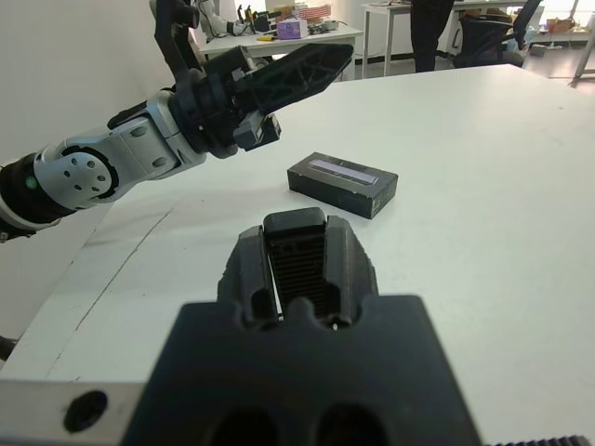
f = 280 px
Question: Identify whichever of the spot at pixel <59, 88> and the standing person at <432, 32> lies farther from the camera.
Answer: The standing person at <432, 32> is the more distant one.

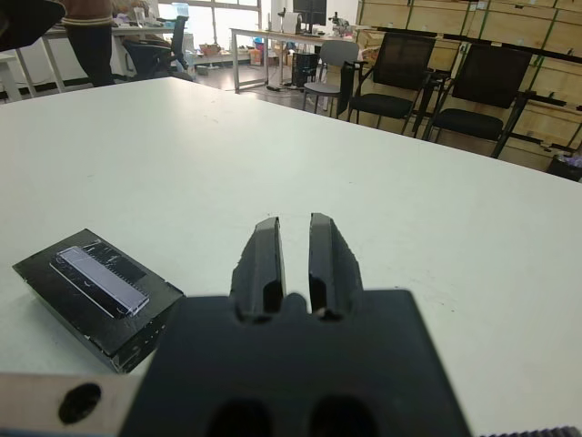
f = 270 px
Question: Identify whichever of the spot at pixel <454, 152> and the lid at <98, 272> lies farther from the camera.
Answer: The spot at pixel <454, 152> is the more distant one.

